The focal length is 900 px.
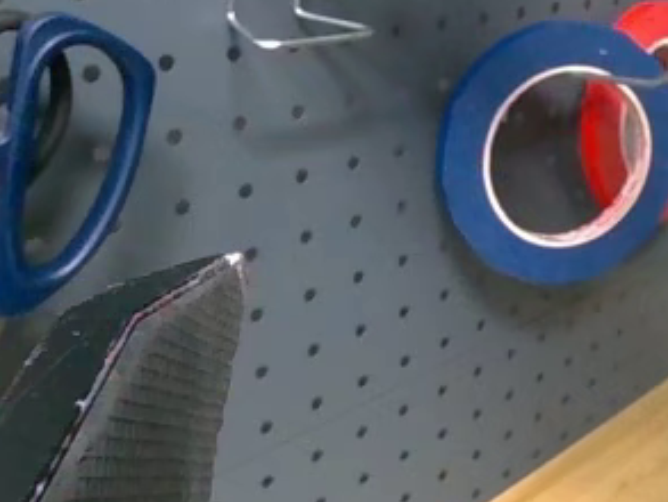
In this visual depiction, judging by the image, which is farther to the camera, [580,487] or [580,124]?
[580,487]

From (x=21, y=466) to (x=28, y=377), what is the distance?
11 millimetres

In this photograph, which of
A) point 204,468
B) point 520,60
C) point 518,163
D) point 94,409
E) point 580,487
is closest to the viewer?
point 94,409

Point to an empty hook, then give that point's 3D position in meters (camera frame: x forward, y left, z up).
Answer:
[292,23], at (0.317, 0.014, 0.080)

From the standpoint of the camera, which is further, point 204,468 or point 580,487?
point 580,487

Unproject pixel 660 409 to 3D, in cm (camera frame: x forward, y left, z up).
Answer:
(53.5, -20.0, -9.8)

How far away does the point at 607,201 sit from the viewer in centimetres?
42.1

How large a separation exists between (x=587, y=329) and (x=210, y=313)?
0.428 meters

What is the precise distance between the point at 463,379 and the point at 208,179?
0.609ft

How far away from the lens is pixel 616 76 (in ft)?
1.194

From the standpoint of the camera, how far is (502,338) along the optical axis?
44.9cm

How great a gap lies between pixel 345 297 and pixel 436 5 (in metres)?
0.125

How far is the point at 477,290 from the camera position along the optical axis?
426mm

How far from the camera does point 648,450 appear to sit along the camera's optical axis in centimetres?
50.1

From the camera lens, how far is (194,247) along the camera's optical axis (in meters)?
0.319

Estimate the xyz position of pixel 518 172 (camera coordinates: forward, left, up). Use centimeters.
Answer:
(40.8, -8.5, 3.7)

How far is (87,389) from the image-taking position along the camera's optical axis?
0.073 meters

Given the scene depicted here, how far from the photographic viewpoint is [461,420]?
0.446 meters
